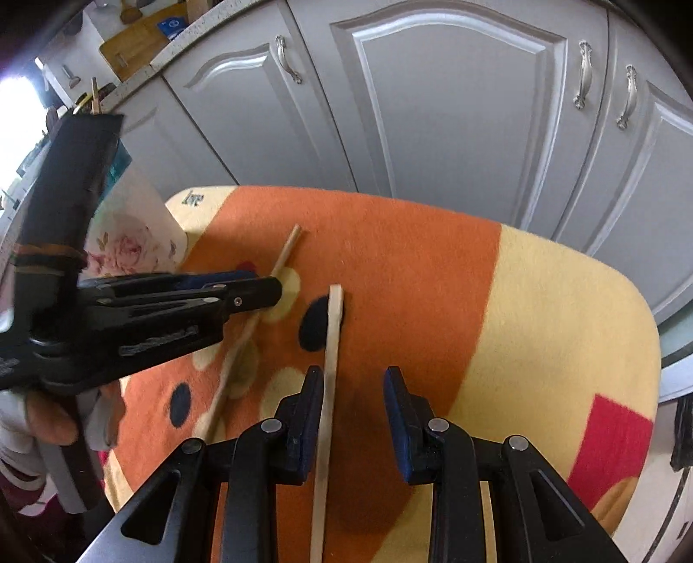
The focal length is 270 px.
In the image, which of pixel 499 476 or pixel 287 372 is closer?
pixel 499 476

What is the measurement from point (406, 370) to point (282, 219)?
0.510 feet

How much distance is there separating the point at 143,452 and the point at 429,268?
0.27 m

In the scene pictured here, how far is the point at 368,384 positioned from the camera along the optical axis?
139 millimetres

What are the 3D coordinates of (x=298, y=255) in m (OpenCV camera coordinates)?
(-0.036, -0.038, 0.188)

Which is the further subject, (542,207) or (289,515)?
(542,207)

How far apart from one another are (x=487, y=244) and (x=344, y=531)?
0.626ft

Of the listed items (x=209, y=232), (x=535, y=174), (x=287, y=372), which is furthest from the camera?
(x=535, y=174)

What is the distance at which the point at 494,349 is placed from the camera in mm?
127

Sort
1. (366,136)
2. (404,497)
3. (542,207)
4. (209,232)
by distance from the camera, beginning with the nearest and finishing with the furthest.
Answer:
(404,497), (209,232), (542,207), (366,136)

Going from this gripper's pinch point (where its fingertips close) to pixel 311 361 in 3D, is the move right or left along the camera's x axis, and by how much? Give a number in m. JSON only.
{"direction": "left", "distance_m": 0.023}

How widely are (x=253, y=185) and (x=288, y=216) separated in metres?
0.68

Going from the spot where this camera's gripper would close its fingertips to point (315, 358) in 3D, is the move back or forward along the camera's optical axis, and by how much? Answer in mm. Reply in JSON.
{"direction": "forward", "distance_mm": 23}

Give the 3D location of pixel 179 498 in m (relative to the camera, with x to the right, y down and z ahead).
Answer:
(-0.043, 0.049, 0.044)

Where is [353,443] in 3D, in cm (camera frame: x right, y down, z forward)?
(0.2, 7.1, 12.7)

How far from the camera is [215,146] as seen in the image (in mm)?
618

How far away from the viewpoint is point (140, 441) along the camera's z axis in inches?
6.23

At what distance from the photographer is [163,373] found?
7.10 inches

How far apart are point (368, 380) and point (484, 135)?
0.40 metres

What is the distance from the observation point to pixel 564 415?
0.10m

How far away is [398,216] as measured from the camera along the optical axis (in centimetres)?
18.0

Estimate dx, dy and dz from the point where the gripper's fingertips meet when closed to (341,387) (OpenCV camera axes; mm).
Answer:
(-5, 7, 12)

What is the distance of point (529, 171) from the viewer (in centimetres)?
31.9

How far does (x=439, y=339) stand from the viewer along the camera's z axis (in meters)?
0.14

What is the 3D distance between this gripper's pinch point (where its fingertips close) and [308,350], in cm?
3.8

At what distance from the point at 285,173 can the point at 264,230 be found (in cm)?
52.5

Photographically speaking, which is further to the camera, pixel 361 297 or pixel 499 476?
pixel 361 297
